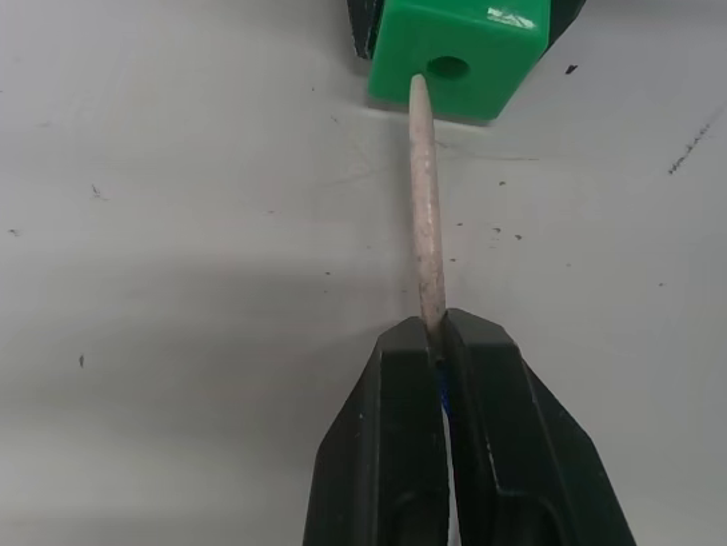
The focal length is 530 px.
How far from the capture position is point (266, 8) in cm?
11.5

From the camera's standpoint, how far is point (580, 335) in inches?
4.18

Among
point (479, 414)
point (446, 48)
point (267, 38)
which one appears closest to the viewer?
point (479, 414)

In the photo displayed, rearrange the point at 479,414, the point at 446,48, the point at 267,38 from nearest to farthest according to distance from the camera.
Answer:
the point at 479,414 < the point at 446,48 < the point at 267,38

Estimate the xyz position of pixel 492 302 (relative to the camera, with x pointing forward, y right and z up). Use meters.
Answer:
(0.106, 0.026, -0.006)

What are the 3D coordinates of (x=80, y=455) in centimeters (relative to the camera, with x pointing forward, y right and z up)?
(9.9, -5.2, -3.4)

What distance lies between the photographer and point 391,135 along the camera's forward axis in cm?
11.1

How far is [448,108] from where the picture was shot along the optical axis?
105 mm

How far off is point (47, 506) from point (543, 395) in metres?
0.091

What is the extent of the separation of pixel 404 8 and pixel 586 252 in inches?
2.41

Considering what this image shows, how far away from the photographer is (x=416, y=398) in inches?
2.67

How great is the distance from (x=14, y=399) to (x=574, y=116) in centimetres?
12.7

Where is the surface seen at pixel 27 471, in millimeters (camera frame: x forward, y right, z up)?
(98, -62, -37)

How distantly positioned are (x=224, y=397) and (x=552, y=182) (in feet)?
0.264

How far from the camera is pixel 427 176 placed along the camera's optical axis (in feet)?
0.336

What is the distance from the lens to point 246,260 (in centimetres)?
10.6

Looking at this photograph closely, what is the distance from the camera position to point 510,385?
6.9 centimetres

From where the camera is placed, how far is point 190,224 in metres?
0.106

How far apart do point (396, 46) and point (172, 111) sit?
0.161 feet

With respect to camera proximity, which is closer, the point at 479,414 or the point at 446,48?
the point at 479,414

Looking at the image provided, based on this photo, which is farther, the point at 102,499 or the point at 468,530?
the point at 102,499

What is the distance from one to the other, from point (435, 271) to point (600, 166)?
4.6cm

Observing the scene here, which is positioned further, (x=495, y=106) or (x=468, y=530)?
(x=495, y=106)
